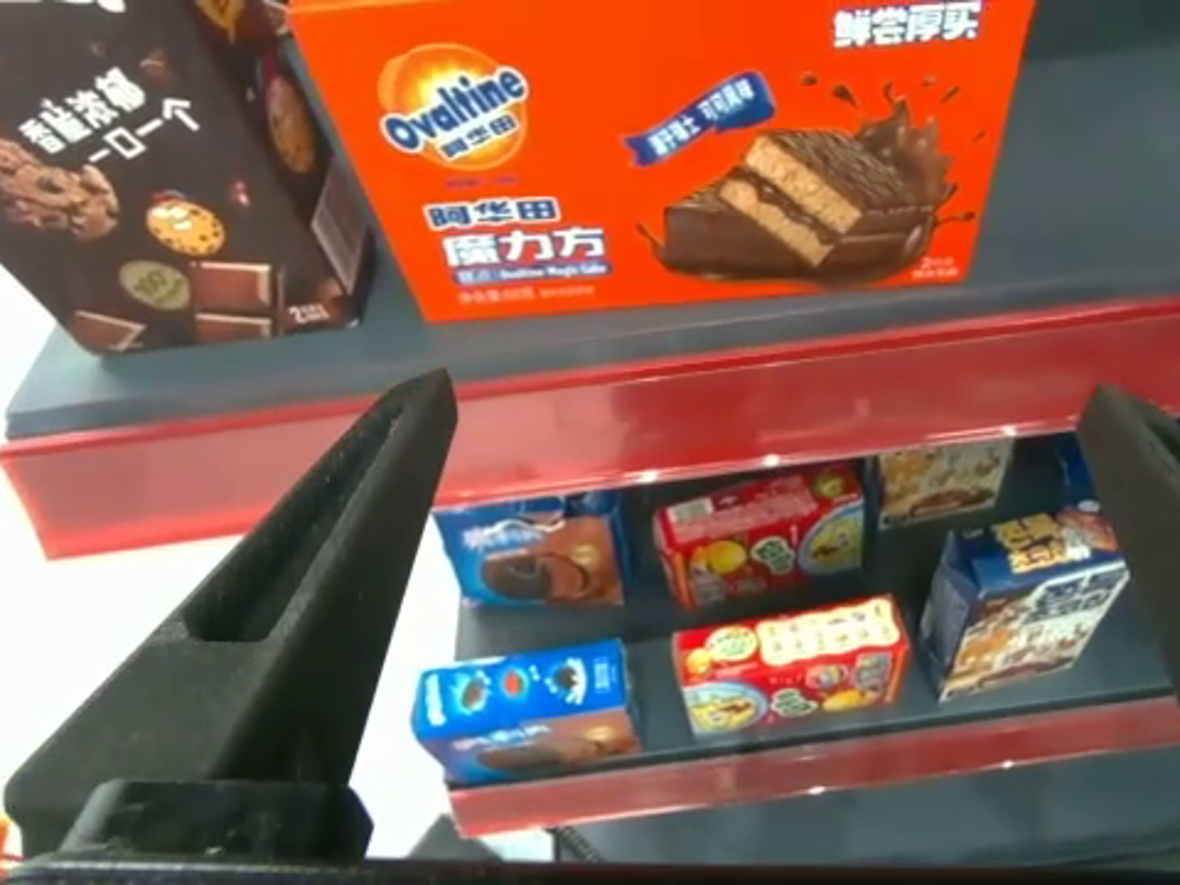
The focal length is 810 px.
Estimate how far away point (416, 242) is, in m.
0.25
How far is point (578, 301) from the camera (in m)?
0.27
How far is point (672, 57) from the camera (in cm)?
20.3
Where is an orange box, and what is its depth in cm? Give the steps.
Location: (623, 151)
Opposite edges: (352, 161), (991, 161)
Size in pixels = 991 − 352 = 639 px
Physical size ≈ 18.0 cm
Depth = focal length × physical size / size in pixels = 810 × 18.0 / 639 = 22.8 cm
